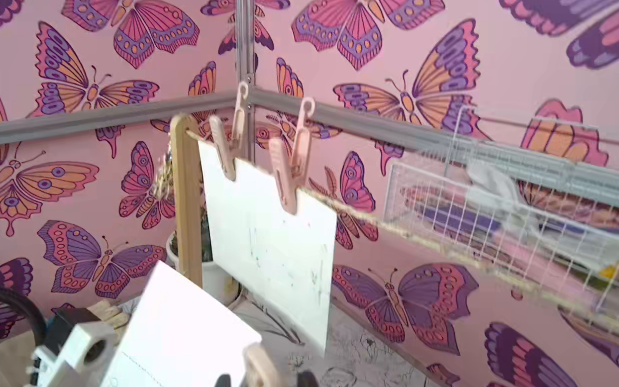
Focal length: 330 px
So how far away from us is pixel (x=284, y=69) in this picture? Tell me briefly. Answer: In camera coordinates, pixel (x=284, y=69) has a depth of 75.9 cm.
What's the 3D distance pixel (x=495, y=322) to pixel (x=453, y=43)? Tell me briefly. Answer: Measured point to point, pixel (x=495, y=322) and pixel (x=453, y=43) are 40.5 cm apart.
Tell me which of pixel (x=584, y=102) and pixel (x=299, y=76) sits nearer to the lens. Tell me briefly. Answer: Comparing how far pixel (x=584, y=102) and pixel (x=299, y=76) are from the camera, the nearer is pixel (x=584, y=102).
